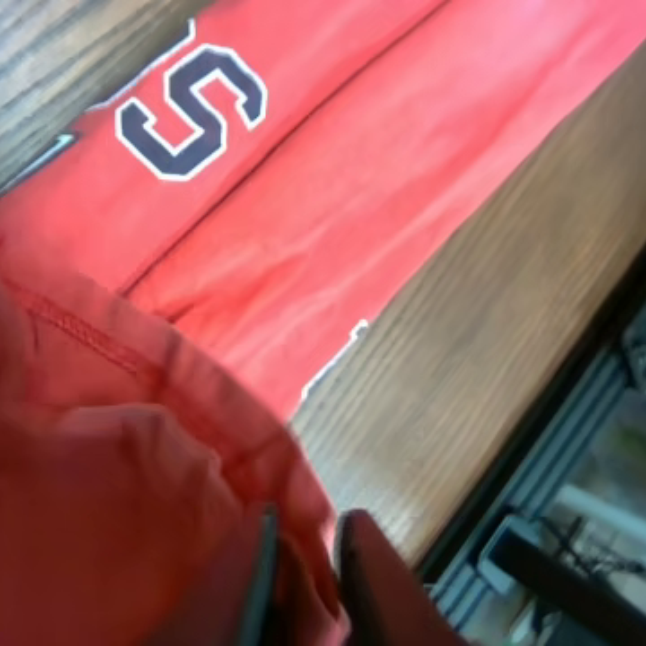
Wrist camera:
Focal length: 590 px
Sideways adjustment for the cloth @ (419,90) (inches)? 1.8in to the right
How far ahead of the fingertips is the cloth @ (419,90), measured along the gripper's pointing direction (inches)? 7.7in
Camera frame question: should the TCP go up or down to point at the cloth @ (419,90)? up
